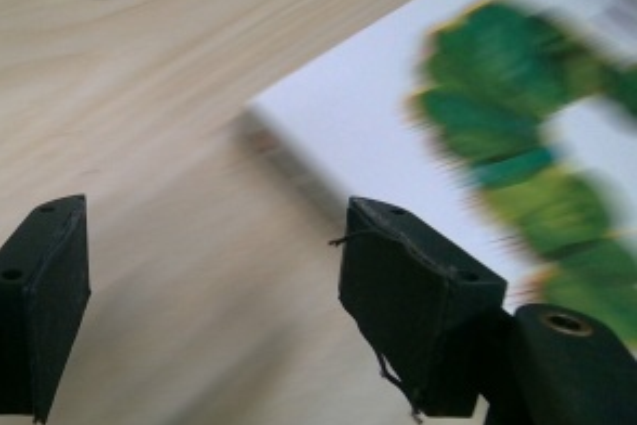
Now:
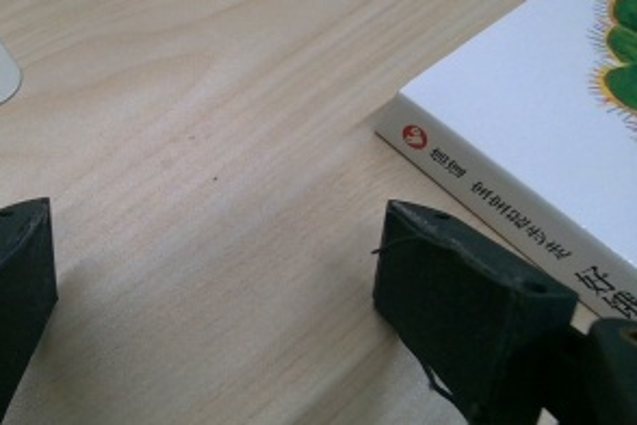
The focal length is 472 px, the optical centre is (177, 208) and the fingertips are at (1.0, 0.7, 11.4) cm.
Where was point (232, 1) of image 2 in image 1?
[121, 5]
